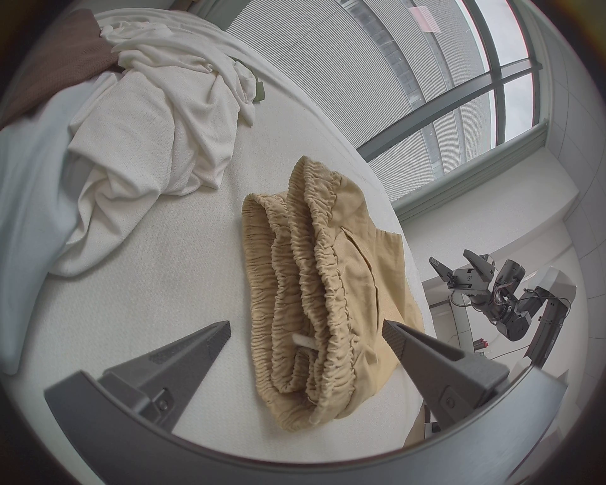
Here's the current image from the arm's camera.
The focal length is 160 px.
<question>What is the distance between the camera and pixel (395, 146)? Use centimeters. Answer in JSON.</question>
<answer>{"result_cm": 111.7}</answer>
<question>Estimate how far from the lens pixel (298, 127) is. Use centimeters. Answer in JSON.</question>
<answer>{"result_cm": 30.0}</answer>
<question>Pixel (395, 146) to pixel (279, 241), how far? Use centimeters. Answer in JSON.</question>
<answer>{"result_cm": 151.8}</answer>
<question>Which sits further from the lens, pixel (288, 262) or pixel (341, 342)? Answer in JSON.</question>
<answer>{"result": "pixel (288, 262)"}</answer>
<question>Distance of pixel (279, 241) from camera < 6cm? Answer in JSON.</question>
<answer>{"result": false}</answer>
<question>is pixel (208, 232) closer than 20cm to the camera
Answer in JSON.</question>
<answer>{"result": true}</answer>
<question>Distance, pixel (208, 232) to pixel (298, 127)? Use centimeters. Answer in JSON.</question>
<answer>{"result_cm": 31.5}</answer>
